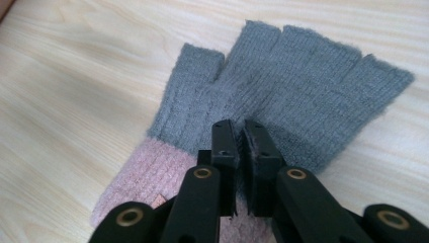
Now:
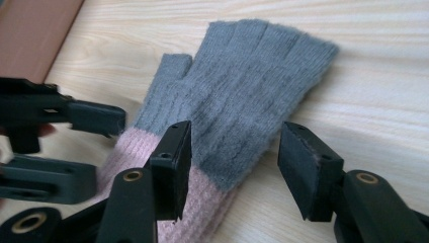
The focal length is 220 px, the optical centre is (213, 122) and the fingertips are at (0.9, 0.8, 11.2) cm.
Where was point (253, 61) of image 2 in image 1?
[303, 80]
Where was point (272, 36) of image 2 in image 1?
[328, 53]
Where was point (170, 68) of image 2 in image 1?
[196, 65]
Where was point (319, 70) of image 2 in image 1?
[386, 101]
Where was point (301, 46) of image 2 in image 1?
[363, 69]
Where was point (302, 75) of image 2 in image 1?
[362, 105]
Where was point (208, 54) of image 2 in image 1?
[246, 57]
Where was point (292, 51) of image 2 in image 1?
[352, 74]
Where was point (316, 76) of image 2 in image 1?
[381, 108]
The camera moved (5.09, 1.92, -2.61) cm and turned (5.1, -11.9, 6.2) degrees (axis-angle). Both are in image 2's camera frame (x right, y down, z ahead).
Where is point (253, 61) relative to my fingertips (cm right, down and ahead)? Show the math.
Match in image 1: (303, 80)
Lens distortion: small
Corrected for the turn = (303, 80) rotated by (-5.1, 11.9, -6.2) degrees = (355, 83)
Parallax in x = 355 - 253 = 102 px
Pixels from centre = 355 - 213 = 142 px
Depth = (focal length * move right - pixels from centre * move ahead) / parallax = (220 * 5.09 - 142 * (-2.61)) / 102 = (1119.8 - (-370.62)) / 102 = 1490.42 / 102 = 14.6 cm
Right of the camera = (x - centre x) * depth / focal length = (253 - 213) * 14.6 / 220 = 2.7 cm
Down from the camera = (y - centre y) * depth / focal length = (61 - 122) * 14.6 / 220 = -4.0 cm
From the fingertips = (right, down, depth) - fingertips = (2.7, -4.0, 14.6) - (0.9, 0.8, 11.2) = (1.8, -4.8, 3.4) cm
Between the fingers? no
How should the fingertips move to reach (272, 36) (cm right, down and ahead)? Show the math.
Match in image 1: (328, 53)
Lens distortion: small
Corrected for the turn = (328, 53) rotated by (-5.1, 11.9, -6.2) degrees = (381, 50)
Parallax in x = 381 - 272 = 109 px
Pixels from centre = 381 - 213 = 168 px
Depth = (focal length * move right - pixels from centre * move ahead) / parallax = (220 * 5.09 - 168 * (-2.61)) / 109 = (1119.8 - (-438.48)) / 109 = 1558.28 / 109 = 14.3 cm
Right of the camera = (x - centre x) * depth / focal length = (272 - 213) * 14.3 / 220 = 3.8 cm
Down from the camera = (y - centre y) * depth / focal length = (36 - 122) * 14.3 / 220 = -5.6 cm
From the fingertips = (right, down, depth) - fingertips = (3.8, -5.6, 14.3) - (0.9, 0.8, 11.2) = (2.9, -6.4, 3.1) cm
Between the fingers? no
